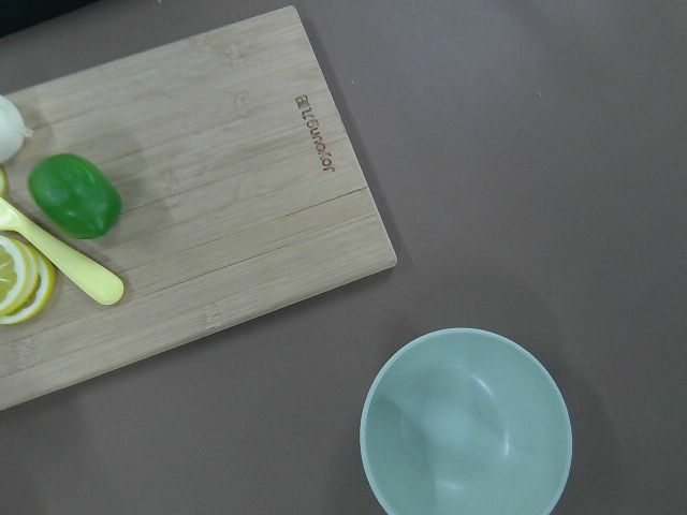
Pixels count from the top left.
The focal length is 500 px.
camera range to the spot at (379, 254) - 14.9 in
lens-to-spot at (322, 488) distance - 14.2 in
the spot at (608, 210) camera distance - 16.1 in
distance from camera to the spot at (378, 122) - 16.4 in
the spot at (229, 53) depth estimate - 16.2 in
